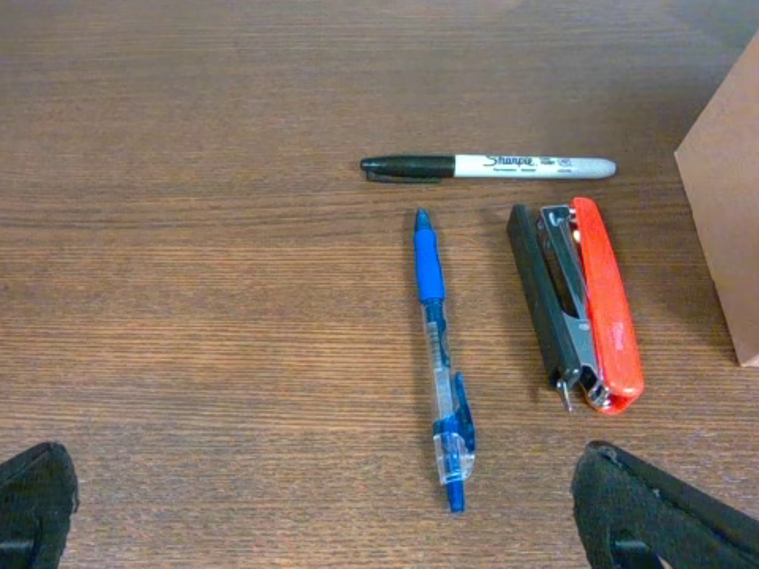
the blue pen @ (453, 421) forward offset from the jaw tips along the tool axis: 8.6 cm
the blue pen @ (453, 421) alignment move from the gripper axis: right 4.9 cm; down 6.4 cm
